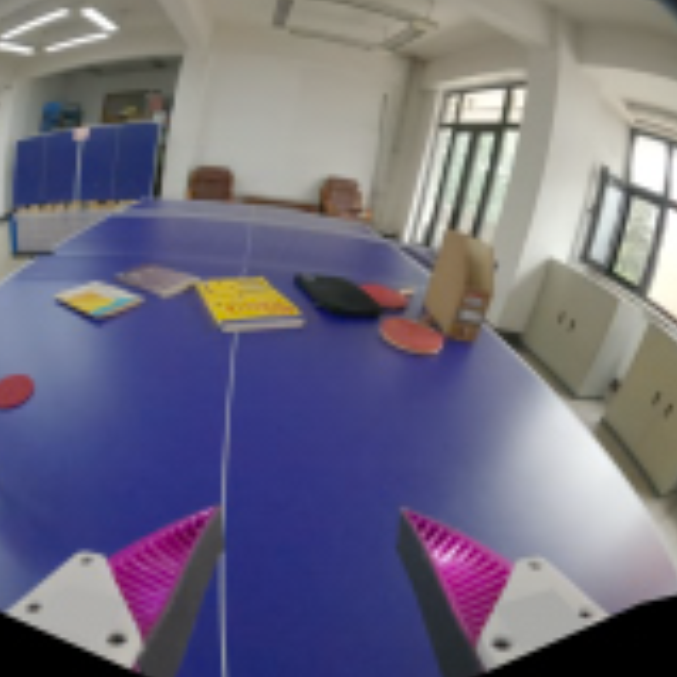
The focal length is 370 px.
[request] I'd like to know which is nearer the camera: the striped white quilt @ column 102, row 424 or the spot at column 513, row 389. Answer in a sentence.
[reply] I can't spot any striped white quilt.
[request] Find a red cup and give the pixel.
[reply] This image doesn't seem to have a red cup in it.
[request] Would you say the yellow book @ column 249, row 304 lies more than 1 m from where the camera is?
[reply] no
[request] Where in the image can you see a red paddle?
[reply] column 406, row 325
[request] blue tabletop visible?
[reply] yes
